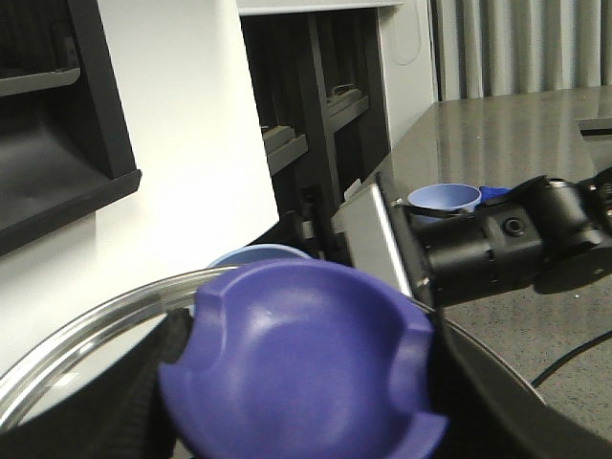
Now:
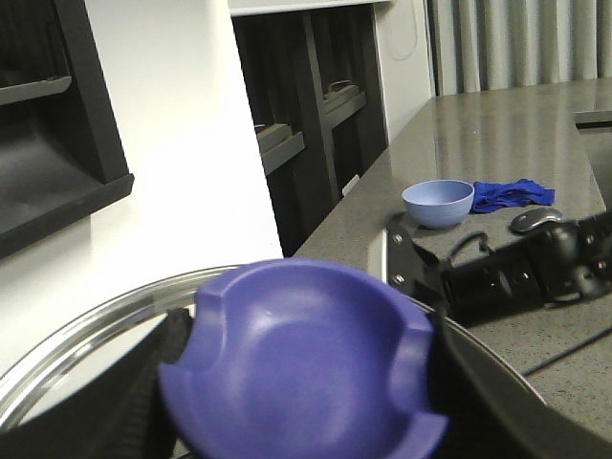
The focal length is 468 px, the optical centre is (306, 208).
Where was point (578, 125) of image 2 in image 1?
[582, 132]
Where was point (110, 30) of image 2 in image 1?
[119, 23]
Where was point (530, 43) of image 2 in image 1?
[533, 50]
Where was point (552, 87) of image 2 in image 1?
[556, 94]
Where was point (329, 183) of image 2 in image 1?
[332, 185]
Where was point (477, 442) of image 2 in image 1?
on the gripper
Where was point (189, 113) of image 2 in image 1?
[196, 110]
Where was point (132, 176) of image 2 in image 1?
[139, 172]
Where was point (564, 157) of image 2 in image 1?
[569, 163]
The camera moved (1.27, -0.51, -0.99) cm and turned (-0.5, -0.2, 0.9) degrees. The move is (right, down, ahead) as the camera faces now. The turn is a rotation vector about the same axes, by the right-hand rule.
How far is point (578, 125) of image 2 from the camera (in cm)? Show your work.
In image 1: (582, 132)
Lens distortion: small
Without the rotation = (582, 132) rotated by (0.5, 0.2, -0.9) degrees = (583, 123)
Shift in x = 583 - 578 = 5 px, too small to triangulate
Estimated depth ≈ 158.7 cm
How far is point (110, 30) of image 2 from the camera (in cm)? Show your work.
In image 1: (119, 23)
Lens distortion: small
Without the rotation = (119, 23) rotated by (0.5, 0.2, -0.9) degrees = (117, 21)
Shift in y = 21 - 30 = -9 px, too small to triangulate
Estimated depth ≈ 55.7 cm
